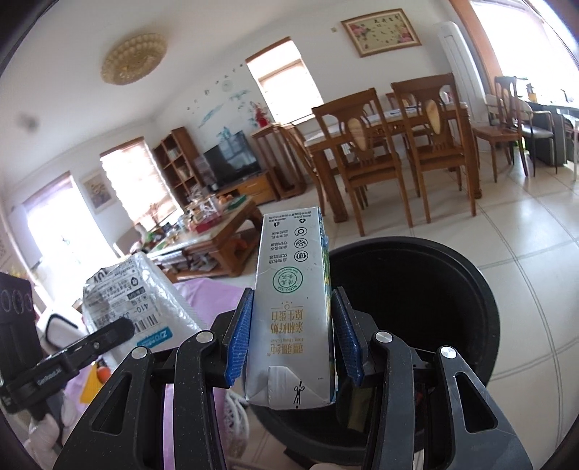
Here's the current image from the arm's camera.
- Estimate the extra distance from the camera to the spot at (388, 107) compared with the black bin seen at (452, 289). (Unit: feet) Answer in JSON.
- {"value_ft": 7.6}
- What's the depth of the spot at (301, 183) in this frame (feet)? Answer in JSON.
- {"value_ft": 10.6}
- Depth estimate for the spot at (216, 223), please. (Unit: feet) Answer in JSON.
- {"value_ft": 6.6}
